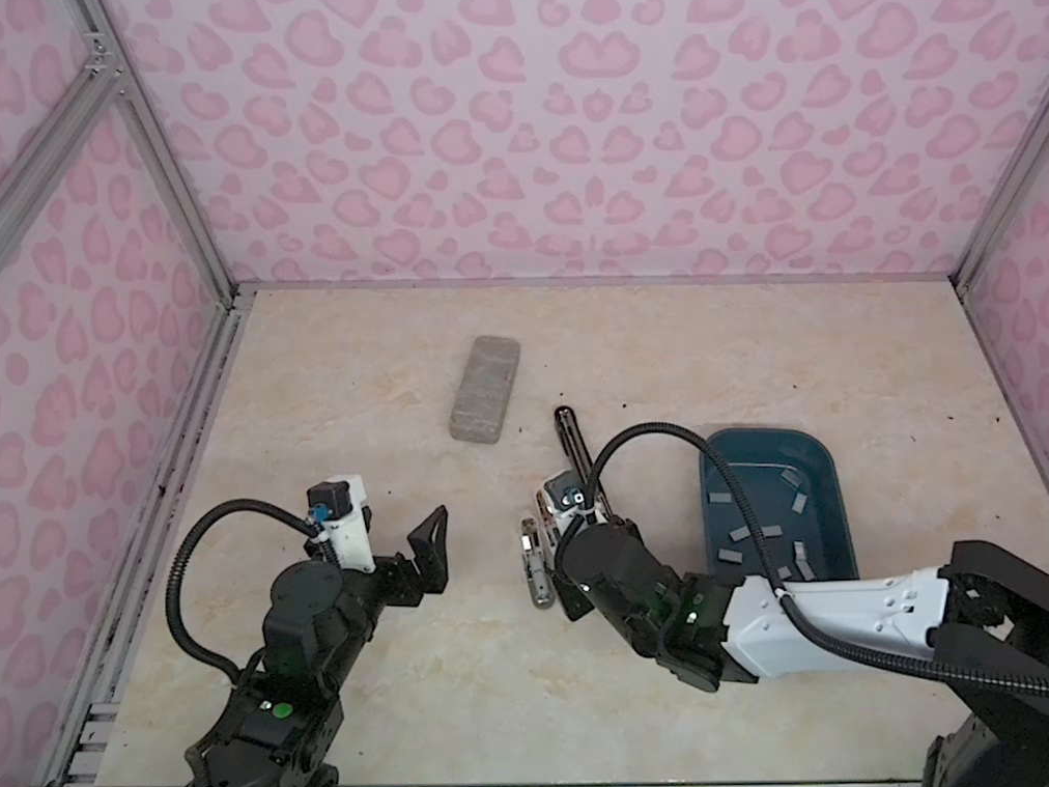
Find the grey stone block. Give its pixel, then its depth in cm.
(482, 406), 104.6 cm
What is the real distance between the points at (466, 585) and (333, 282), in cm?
58.0
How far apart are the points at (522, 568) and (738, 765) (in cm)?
30.7
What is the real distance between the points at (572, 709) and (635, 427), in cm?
34.8
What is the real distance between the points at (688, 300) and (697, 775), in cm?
67.6
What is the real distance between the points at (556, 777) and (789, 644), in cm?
35.2
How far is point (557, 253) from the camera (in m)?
1.237
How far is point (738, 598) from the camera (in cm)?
61.8
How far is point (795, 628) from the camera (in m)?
0.533
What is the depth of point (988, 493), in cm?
99.8
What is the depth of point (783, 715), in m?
0.824
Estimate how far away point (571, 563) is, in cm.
66.1
